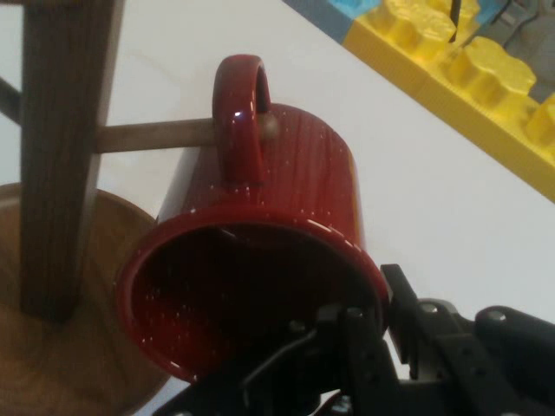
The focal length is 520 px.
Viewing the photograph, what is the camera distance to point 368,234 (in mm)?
419

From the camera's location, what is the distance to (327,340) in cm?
13.8

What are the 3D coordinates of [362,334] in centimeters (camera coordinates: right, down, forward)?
(1.9, 3.0, 12.2)

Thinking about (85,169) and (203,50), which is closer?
(85,169)

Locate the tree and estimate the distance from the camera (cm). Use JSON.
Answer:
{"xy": [152, 133], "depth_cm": 18.2}

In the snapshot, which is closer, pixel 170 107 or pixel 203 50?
pixel 170 107

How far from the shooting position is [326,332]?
0.14m

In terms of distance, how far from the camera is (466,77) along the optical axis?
2.686ft

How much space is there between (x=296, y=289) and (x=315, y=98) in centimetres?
31.6

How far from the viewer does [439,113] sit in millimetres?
848

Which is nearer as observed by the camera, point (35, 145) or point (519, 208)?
point (35, 145)

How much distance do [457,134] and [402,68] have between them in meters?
0.31

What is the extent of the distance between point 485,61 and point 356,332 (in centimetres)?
79.9

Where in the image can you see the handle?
(241, 113)

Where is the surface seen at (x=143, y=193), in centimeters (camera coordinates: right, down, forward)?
(-9.3, -0.9, 36.1)

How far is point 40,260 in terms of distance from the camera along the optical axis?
22.6 cm

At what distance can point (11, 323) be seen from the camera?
26.4 centimetres

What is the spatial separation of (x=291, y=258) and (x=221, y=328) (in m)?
0.04

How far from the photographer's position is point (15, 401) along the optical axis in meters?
0.24
